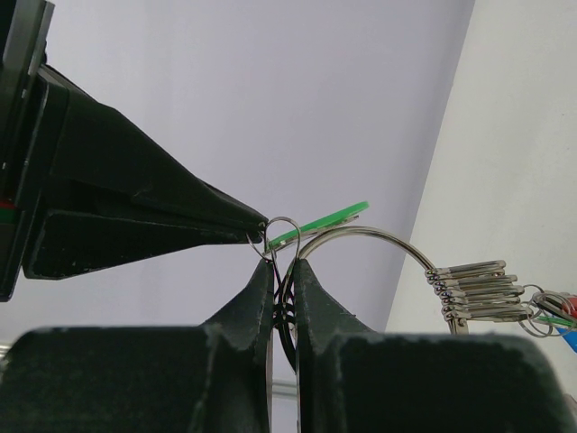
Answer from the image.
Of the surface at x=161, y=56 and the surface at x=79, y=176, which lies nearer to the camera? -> surface at x=79, y=176
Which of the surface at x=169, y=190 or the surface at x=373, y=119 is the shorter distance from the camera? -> surface at x=169, y=190
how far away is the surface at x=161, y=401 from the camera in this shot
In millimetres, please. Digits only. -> 30
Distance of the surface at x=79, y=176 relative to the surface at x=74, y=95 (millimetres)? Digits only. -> 20
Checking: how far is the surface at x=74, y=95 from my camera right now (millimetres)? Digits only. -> 83
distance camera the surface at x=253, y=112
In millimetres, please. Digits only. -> 675
